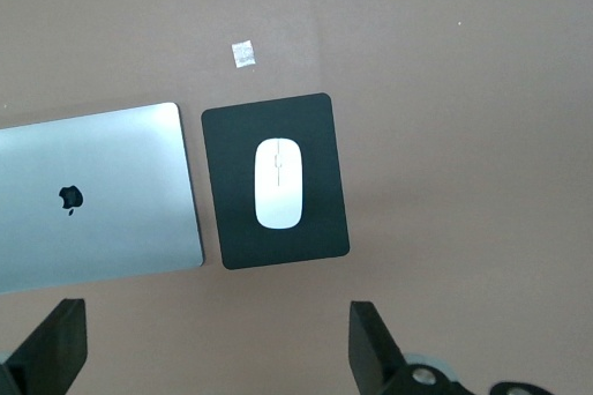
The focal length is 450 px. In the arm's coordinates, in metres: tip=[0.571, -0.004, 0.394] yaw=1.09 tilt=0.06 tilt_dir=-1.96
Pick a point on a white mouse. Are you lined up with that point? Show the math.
White mouse: pixel (278, 165)
Spot straight below the gripper: (258, 163)
Offset right in the image ≈ 0.024 m
Offset up in the image ≈ -0.003 m
Image right, in the arm's axes = (cos(yaw), sin(yaw)) = (cos(1.09), sin(1.09)) = (0.462, 0.887)
Image up, in the arm's axes = (-sin(yaw), cos(yaw)) = (-0.887, 0.462)
Move = offset right × image right + offset up × image up = 0.024 × (0.462, 0.887) + (-0.003) × (-0.887, 0.462) = (0.014, 0.020) m
New position = tip + move = (0.571, -0.004) + (0.014, 0.020) = (0.585, 0.016) m
Length of the move = √(0.014² + 0.020²) = 0.024 m
Lined up (within 0.02 m)? 0.024 ≥ 0.02, so no
